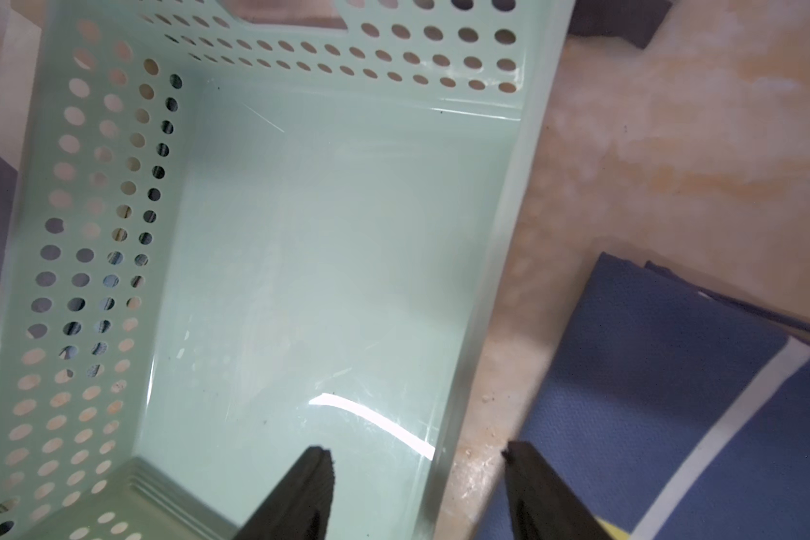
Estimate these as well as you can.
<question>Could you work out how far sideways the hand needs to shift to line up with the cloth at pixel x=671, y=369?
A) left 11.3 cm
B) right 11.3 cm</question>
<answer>B</answer>
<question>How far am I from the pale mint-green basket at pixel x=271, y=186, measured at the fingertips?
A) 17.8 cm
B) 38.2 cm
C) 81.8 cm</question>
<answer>A</answer>
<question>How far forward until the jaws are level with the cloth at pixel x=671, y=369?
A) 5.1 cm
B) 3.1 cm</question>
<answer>A</answer>
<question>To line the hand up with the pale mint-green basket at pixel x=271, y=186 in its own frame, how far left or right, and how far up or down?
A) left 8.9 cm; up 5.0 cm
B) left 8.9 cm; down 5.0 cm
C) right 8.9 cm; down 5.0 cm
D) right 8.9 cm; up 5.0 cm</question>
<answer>A</answer>
